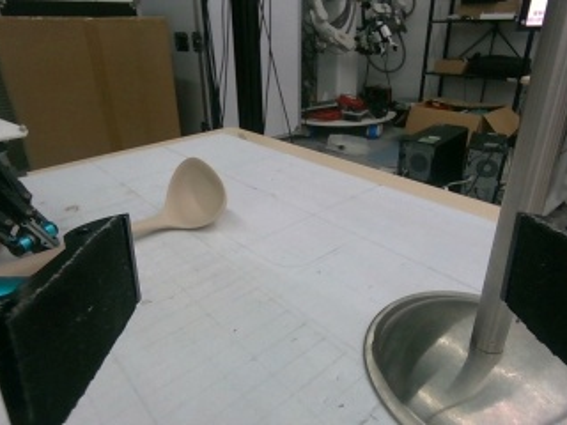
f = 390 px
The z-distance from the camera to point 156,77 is 1.98 m.
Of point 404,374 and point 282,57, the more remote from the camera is point 282,57.
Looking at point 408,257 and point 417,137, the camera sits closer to point 408,257.
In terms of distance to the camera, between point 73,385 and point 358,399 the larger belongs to point 358,399.
